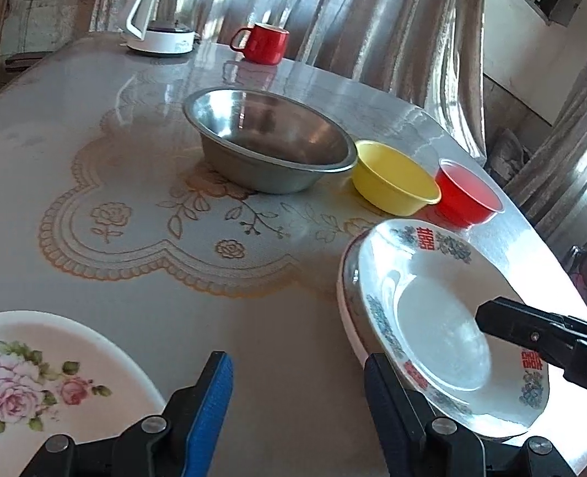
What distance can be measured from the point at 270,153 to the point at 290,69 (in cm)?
47.4

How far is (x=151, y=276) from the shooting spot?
20.6cm

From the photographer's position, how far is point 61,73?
39.1cm

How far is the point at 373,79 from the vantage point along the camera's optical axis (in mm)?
1735

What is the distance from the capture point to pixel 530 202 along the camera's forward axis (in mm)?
2102

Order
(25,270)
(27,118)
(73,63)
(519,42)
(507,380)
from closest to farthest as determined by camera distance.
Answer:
(25,270)
(507,380)
(27,118)
(73,63)
(519,42)

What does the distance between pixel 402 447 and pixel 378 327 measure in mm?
117

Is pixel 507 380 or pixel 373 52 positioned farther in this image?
pixel 373 52

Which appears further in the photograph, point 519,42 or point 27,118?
point 519,42

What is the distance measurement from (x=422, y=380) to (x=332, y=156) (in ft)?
0.778

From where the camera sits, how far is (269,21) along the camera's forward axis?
5.102ft

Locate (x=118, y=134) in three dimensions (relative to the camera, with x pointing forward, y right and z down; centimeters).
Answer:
(31.1, -18.3, -11.2)

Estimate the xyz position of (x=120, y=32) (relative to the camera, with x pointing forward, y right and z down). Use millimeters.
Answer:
(633, -416, -512)

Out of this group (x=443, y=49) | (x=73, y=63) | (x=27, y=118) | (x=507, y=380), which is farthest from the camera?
(x=443, y=49)

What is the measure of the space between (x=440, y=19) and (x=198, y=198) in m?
1.879

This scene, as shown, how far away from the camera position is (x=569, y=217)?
1.843 meters

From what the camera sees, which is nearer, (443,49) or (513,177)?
(443,49)

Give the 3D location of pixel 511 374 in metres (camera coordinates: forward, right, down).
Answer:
(0.218, 0.179, 0.107)

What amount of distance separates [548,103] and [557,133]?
53.1cm

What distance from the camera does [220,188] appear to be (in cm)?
29.7

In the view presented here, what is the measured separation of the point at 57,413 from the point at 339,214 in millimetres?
289

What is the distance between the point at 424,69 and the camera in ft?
5.271

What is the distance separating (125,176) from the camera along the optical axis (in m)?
0.268
